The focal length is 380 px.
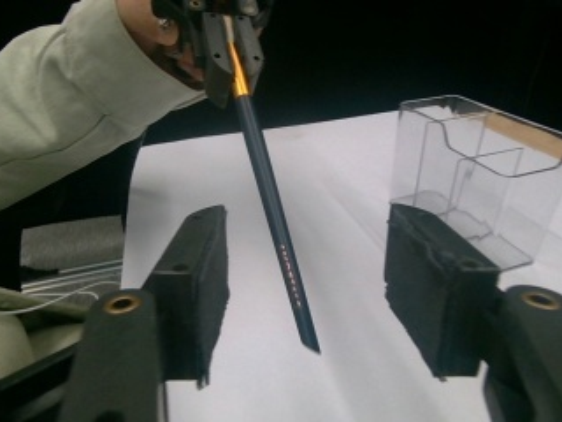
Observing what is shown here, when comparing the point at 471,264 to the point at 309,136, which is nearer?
the point at 471,264

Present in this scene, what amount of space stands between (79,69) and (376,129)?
406 millimetres

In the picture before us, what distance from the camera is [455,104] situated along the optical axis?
1.136ft

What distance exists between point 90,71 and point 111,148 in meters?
0.078

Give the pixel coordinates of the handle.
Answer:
(276,229)

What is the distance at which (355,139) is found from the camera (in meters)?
0.533

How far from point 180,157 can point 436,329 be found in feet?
1.517

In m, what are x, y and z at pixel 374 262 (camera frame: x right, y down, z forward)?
(0.076, 0.042, 0.311)

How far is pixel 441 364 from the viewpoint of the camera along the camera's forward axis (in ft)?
0.253

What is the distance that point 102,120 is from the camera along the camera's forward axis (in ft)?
1.037

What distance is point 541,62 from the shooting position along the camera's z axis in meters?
1.329

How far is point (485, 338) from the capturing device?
70 millimetres

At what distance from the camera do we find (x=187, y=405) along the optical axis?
21.2 cm

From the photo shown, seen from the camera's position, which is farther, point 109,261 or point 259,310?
point 109,261

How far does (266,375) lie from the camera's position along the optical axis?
0.227 m

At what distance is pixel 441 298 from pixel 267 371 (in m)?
0.179

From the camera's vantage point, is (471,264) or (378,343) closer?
(471,264)

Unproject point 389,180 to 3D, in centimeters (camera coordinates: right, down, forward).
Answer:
(12.1, -3.4, 42.9)
